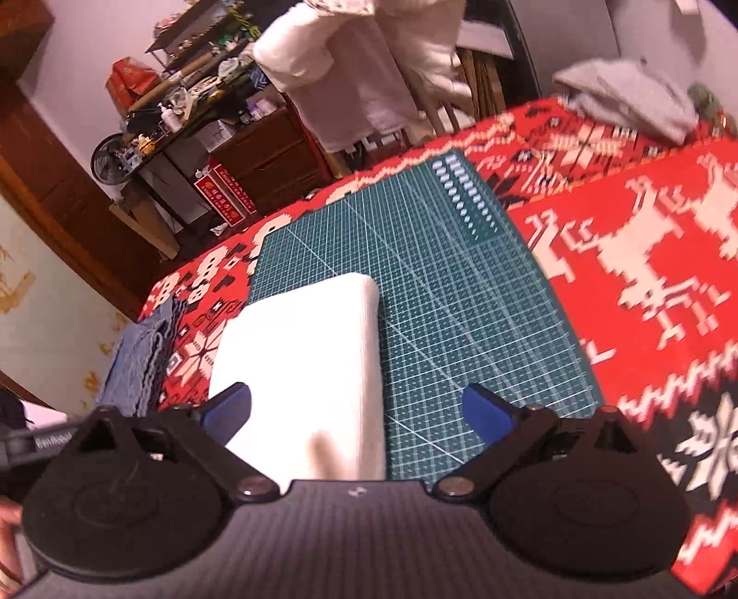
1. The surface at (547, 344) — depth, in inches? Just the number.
7.7
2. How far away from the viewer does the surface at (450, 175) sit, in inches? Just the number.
14.3
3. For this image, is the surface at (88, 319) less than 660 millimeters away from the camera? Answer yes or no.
No
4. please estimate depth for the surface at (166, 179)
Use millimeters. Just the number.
2049
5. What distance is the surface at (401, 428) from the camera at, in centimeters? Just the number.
21.3
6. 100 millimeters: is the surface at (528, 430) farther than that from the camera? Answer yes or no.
No
